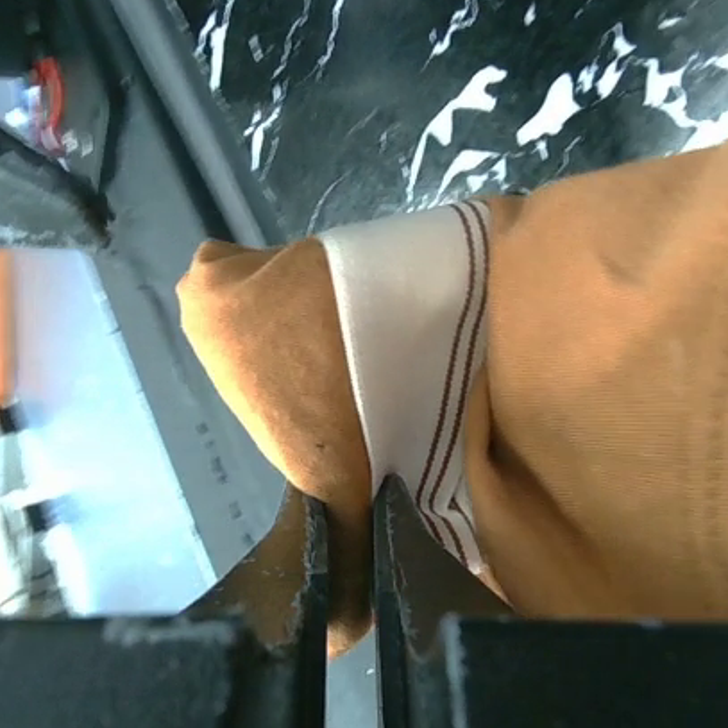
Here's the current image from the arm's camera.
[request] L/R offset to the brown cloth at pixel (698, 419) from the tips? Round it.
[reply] 0.05 m to the right.
